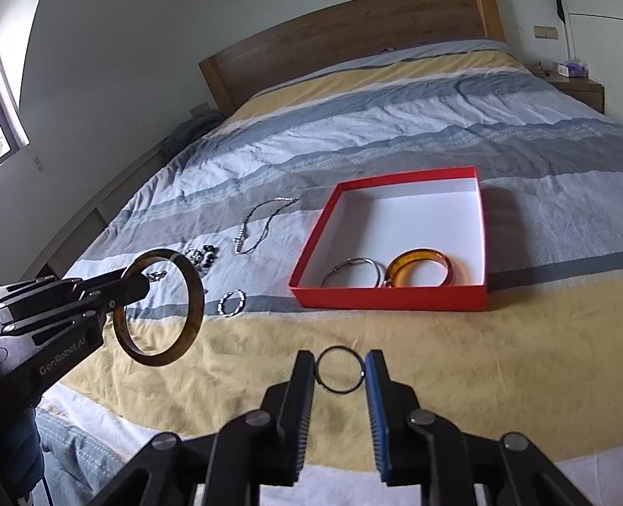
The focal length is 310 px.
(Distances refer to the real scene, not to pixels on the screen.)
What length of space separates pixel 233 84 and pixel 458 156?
179.2 centimetres

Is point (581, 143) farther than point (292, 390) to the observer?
Yes

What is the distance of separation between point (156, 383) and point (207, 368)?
8.7cm

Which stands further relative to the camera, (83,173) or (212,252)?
(83,173)

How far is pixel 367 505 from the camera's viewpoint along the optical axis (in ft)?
0.522

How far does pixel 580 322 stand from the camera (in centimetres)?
19.2

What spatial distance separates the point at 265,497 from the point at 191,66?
232.0 cm

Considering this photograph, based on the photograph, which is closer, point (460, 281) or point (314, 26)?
point (460, 281)

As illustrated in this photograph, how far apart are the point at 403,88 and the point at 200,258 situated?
976mm

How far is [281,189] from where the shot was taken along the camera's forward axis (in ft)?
1.986

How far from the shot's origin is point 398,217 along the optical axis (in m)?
0.404

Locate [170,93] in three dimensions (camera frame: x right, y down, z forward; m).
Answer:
(-1.059, -1.187, 1.913)

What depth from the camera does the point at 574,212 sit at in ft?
0.926

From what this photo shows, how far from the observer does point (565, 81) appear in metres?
1.033

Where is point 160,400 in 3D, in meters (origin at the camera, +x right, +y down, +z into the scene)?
(-0.183, 0.168, 0.305)

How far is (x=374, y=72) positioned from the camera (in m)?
1.256

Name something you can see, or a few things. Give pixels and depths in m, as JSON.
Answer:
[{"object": "wide bed", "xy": [446, 105], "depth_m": 0.733}, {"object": "wooden headboard", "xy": [345, 34], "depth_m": 1.458}]

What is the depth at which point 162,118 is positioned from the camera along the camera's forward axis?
6.465 feet
